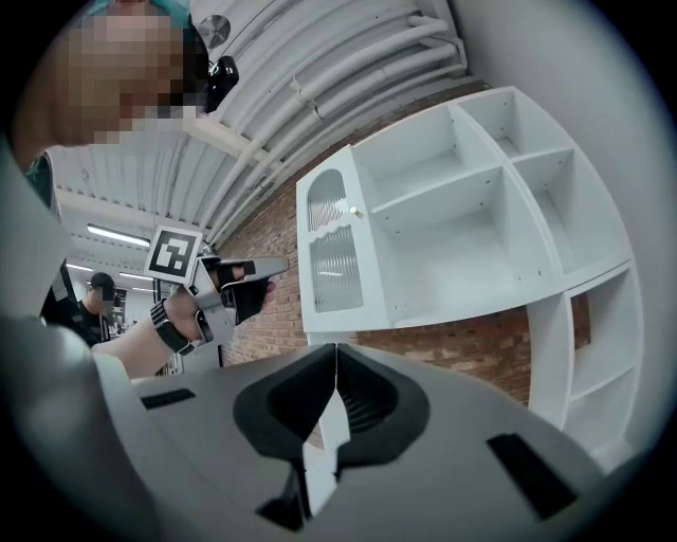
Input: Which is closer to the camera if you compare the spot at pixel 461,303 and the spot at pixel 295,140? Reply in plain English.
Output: I'd say the spot at pixel 461,303.
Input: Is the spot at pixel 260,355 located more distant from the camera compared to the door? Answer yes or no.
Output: yes
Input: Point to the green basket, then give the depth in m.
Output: I can't spot any green basket.
